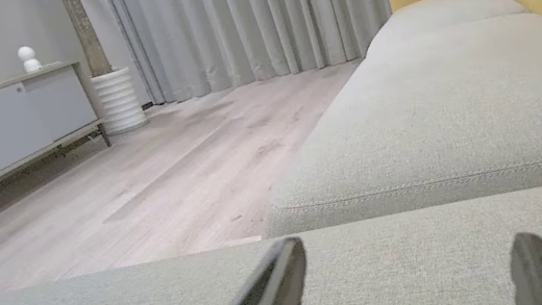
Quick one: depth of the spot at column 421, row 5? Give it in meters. 2.34 m
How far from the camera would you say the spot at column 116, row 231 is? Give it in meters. 1.82 m
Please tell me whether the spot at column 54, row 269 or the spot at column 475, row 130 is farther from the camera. the spot at column 54, row 269
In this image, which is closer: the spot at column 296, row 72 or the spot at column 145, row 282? the spot at column 145, row 282
